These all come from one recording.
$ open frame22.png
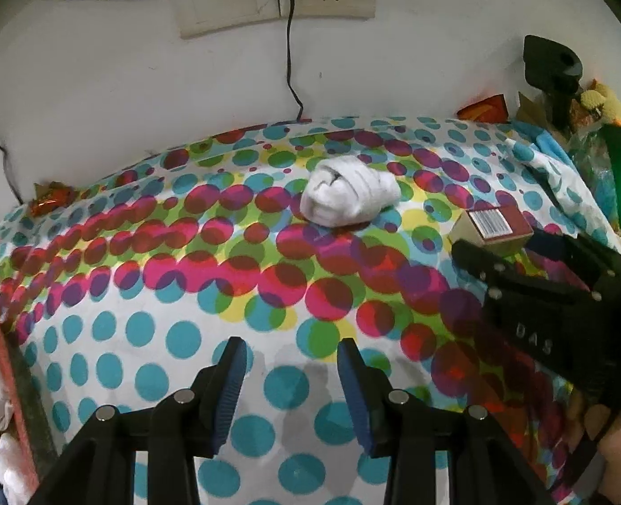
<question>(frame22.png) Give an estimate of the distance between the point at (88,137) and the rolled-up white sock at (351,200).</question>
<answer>27.1 centimetres.</answer>
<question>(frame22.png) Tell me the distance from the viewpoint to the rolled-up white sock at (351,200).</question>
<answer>16.7 centimetres.</answer>
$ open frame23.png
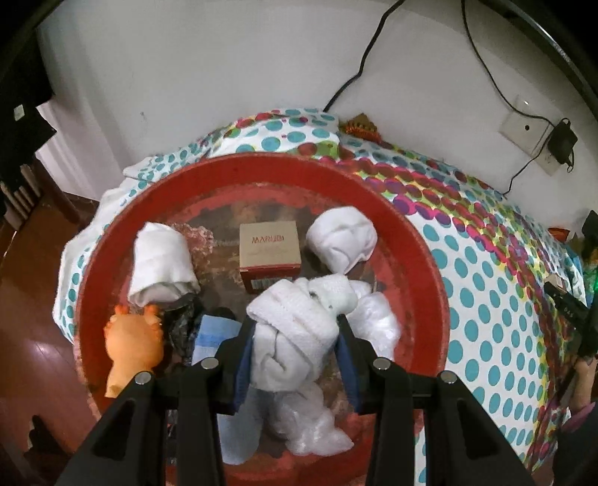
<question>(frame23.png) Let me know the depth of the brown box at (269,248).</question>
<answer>16.5 centimetres.</answer>
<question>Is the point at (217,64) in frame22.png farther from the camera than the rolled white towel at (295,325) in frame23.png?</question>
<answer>Yes.</answer>
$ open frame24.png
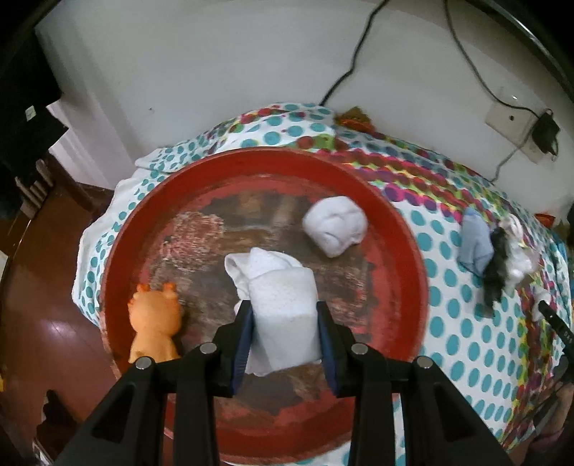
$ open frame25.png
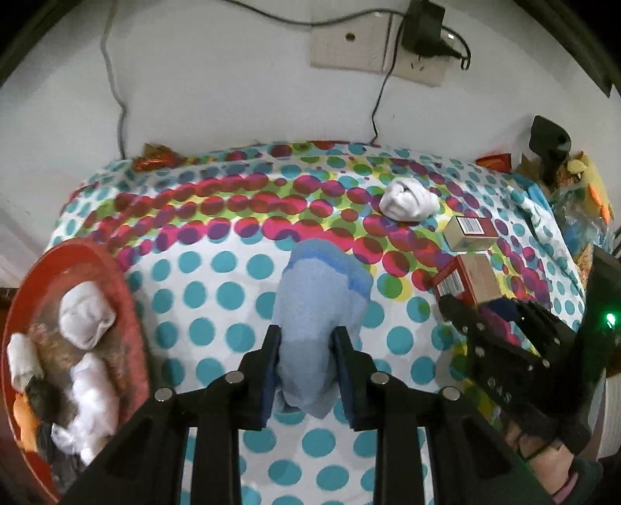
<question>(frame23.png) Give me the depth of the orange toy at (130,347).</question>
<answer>12.3 centimetres.</answer>
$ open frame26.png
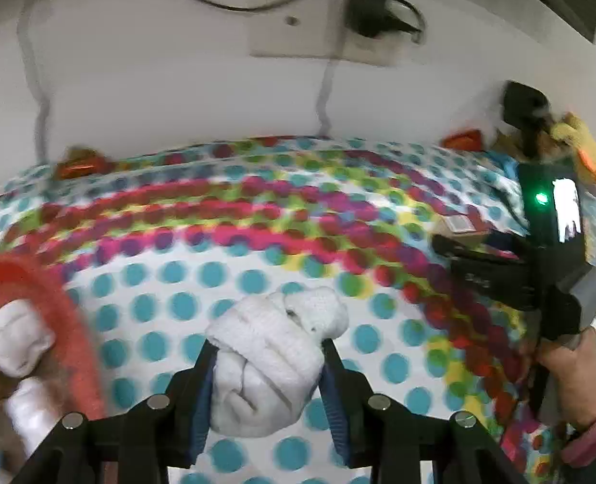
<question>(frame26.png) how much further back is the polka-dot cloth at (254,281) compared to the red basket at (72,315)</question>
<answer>8.0 centimetres.</answer>
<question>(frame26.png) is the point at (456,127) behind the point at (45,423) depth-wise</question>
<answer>Yes.</answer>
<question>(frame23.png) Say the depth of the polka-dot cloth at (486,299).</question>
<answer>20.2 centimetres.</answer>
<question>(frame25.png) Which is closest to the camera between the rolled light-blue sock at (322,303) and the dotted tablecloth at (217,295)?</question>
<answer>The rolled light-blue sock.</answer>
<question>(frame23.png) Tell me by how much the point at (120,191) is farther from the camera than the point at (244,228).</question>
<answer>25.1 centimetres.</answer>
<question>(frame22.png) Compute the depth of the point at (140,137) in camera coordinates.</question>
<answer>22.5 centimetres.</answer>
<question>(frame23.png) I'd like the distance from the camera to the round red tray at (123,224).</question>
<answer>18.3 centimetres.</answer>
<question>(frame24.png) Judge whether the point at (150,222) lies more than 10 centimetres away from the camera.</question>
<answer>Yes.</answer>
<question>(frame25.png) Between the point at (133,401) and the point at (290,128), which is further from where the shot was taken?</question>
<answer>The point at (290,128).</answer>
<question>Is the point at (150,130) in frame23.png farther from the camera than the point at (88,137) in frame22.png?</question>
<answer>Yes.</answer>
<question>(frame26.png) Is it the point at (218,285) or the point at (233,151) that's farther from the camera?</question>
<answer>The point at (233,151).</answer>
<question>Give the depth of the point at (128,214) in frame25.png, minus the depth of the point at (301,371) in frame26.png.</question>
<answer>13.6 centimetres.</answer>
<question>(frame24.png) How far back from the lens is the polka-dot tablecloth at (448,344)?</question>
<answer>17.6 centimetres.</answer>
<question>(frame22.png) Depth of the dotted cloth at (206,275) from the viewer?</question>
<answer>17.0 centimetres.</answer>
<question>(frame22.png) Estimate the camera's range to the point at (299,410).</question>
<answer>12.6 centimetres.</answer>
